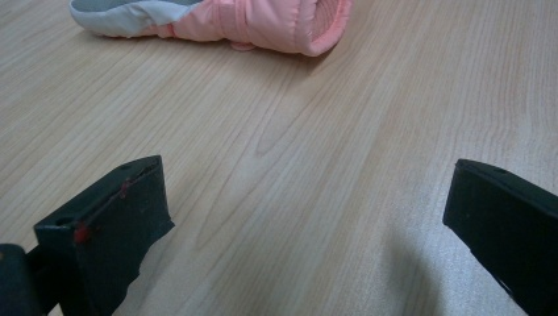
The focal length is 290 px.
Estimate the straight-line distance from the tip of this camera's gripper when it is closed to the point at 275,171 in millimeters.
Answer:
22

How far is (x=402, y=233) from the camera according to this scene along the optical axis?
11.1cm

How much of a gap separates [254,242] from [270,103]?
0.251 ft

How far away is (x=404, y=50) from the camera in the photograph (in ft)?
0.553

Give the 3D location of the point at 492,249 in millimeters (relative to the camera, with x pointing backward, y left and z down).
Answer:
(-72, -54, 23)

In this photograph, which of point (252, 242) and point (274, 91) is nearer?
point (252, 242)

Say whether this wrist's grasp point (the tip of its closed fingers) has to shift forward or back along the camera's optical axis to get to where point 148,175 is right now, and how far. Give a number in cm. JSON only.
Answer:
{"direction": "back", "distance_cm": 3.1}

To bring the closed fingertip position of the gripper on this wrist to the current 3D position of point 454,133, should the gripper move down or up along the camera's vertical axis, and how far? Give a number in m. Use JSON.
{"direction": "up", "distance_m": 0.019}

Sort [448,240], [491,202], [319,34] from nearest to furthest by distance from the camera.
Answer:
[491,202]
[448,240]
[319,34]

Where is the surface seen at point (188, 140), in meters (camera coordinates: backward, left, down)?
(-0.149, 0.047, -0.009)

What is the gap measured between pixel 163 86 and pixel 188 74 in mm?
17

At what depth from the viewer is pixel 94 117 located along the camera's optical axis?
166 millimetres

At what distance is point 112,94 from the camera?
176 millimetres

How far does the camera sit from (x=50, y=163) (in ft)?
0.493

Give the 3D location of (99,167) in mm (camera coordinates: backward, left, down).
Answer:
(-145, 92, 5)

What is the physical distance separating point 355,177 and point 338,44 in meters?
0.095

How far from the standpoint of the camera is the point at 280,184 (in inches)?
5.07

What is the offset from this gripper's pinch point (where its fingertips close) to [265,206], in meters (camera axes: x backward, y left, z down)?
(-0.011, 0.016, 0.013)

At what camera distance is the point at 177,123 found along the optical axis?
6.16 inches

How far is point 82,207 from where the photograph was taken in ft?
0.202

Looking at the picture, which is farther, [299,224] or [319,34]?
[319,34]

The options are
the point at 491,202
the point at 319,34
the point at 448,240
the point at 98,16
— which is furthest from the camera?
the point at 98,16

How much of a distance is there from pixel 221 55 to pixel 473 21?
0.522ft

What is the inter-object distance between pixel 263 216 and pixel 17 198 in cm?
12.4

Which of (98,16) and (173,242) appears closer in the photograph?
(173,242)

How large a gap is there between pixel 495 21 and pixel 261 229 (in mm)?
189

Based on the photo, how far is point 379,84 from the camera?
0.156 m
